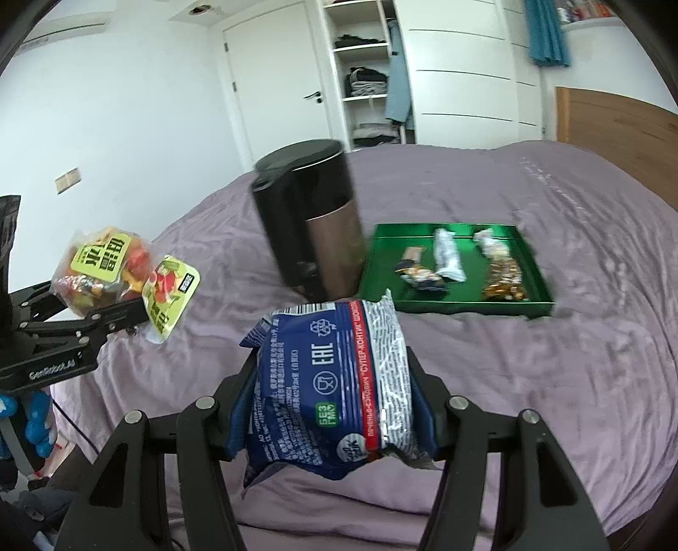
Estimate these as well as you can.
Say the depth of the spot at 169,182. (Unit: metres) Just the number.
1.536
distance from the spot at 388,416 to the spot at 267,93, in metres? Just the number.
2.630
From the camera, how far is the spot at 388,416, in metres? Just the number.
0.079
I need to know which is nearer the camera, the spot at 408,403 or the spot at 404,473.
spot at 408,403
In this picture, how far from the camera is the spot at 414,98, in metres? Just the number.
1.260
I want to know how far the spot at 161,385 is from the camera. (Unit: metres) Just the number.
0.297
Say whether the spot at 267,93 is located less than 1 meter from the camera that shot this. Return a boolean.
false
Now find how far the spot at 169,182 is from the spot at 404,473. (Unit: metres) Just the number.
2.050
